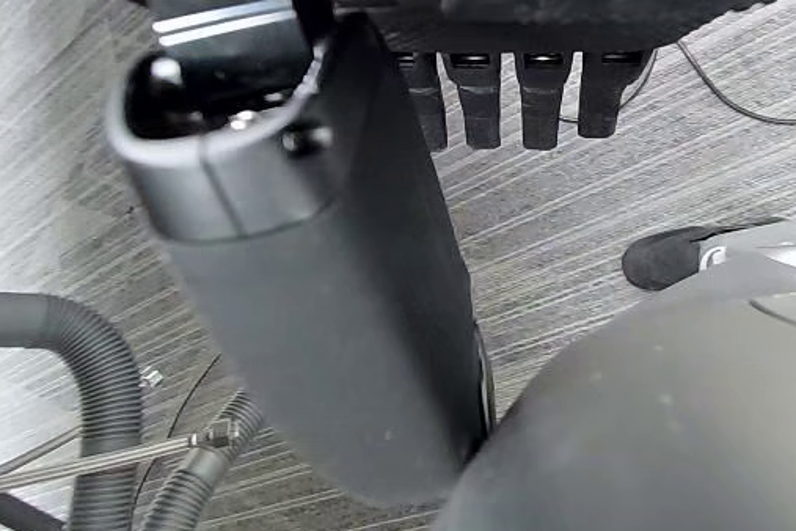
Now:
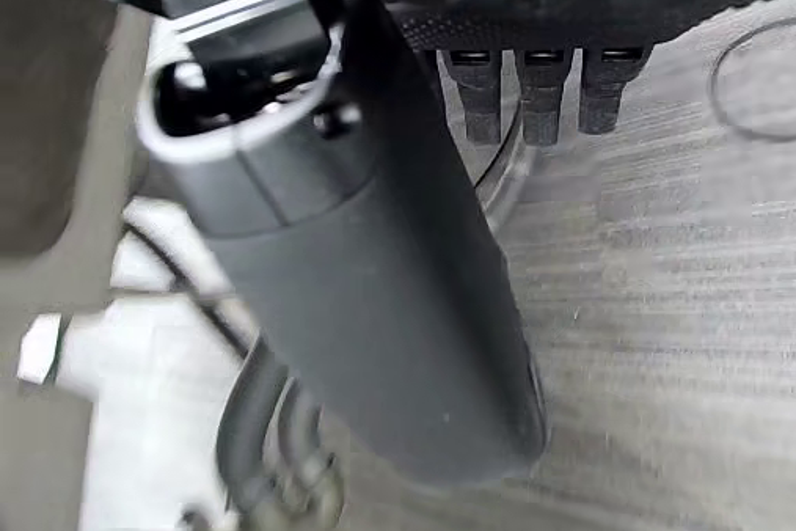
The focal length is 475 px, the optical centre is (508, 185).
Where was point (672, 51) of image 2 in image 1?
hidden
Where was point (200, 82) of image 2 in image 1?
on the gripper
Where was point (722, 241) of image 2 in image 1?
[573, 226]
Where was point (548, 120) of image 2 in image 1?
on the gripper
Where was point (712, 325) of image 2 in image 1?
[584, 308]
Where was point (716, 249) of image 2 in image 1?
[569, 235]
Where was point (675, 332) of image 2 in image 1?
[555, 325]
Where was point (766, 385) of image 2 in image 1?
hidden
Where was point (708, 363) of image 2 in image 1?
hidden
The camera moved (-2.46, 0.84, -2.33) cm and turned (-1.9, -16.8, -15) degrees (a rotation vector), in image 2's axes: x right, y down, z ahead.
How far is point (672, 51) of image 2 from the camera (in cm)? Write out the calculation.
Match in image 1: hidden, so can't triangulate
Estimated depth ≈ 68.1 cm
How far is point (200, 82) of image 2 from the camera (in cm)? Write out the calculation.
Match in image 1: it moves with the camera, so can't triangulate
Estimated depth ≈ 5.3 cm
